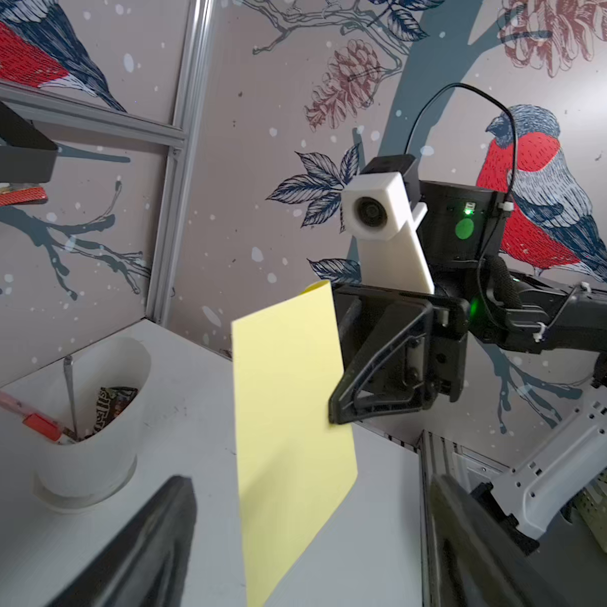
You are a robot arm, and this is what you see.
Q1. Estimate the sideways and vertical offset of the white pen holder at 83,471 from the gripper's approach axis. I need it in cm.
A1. 27.2 cm to the left; 26.3 cm down.

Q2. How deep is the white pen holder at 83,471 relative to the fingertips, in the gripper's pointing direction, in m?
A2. Approx. 0.207 m.

